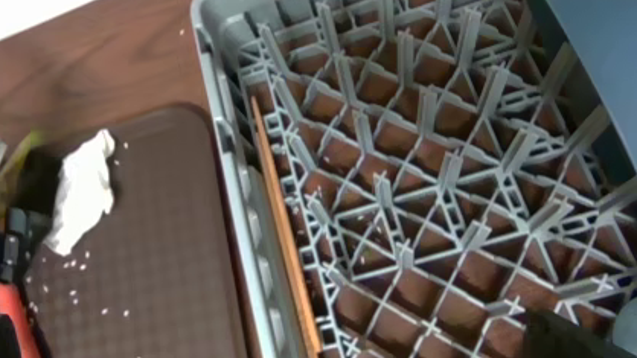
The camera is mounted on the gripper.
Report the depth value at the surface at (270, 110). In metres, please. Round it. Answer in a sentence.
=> Looking through the camera, the surface at (270, 110) is about 0.49m away.
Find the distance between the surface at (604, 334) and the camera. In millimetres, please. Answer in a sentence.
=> In camera coordinates, the surface at (604, 334) has a depth of 390mm.
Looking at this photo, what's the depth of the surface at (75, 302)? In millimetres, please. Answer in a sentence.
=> The surface at (75, 302) sits 465mm from the camera.
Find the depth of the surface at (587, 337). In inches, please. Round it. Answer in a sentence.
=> The surface at (587, 337) is at a depth of 3in.
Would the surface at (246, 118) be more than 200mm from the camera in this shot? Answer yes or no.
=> Yes.
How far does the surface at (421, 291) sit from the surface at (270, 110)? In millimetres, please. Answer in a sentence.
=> The distance of the surface at (270, 110) from the surface at (421, 291) is about 218mm.
